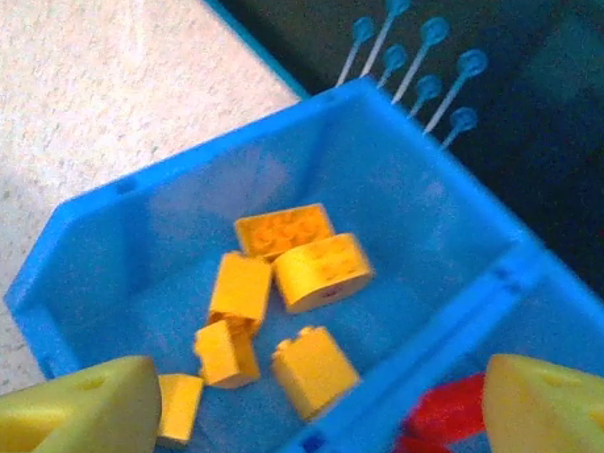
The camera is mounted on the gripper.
How far must the end effector travel sideways and vertically to aim directly at the small cube near (182,390)?
A. 7 cm right and 14 cm up
B. 7 cm left and 14 cm down
C. 7 cm right and 14 cm down
D. 7 cm left and 14 cm up
Answer: B
Which side would I find the blue tray near (115,281) on relative to my fingers, left or right?
A. left
B. right
Answer: A
How much space is there between your fingertips and the yellow lego near (313,370)?
A. 36 cm
B. 62 cm
C. 21 cm
D. 12 cm
Answer: C
